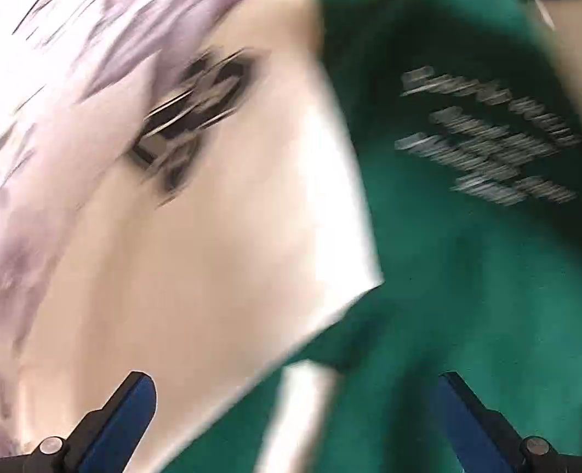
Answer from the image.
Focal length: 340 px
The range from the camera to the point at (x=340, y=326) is 0.16 meters.
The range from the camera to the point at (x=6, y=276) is 0.23 meters.
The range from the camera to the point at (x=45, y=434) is 0.16 meters.
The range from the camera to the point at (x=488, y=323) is 0.14 meters.
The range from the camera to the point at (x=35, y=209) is 0.24 meters.
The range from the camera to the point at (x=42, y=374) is 0.18 meters.
